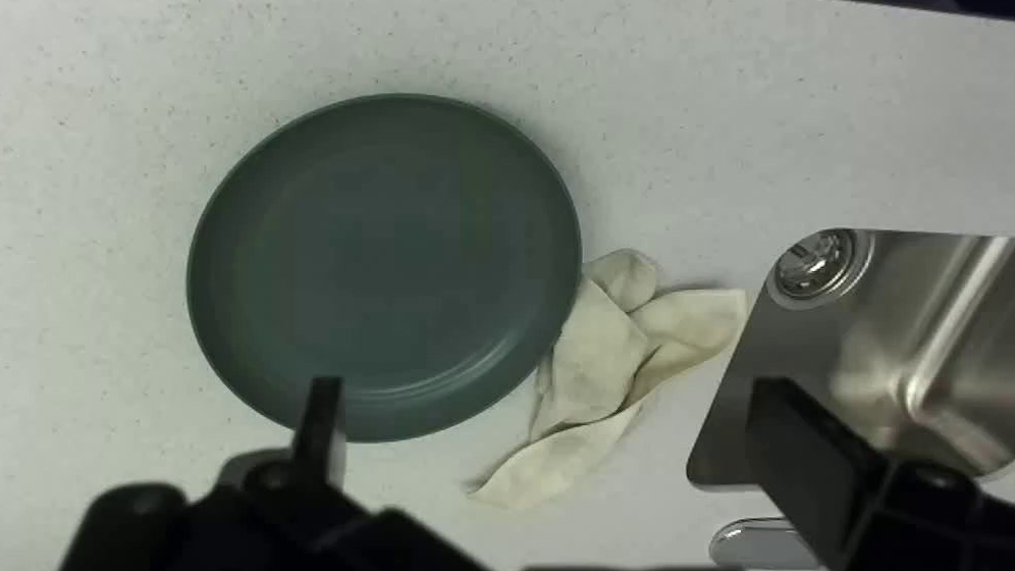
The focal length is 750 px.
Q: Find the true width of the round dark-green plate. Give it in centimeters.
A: 25.3 centimetres.
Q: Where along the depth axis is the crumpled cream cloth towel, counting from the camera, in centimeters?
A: 51.5 centimetres.
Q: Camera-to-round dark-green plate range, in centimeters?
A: 49.8 centimetres.
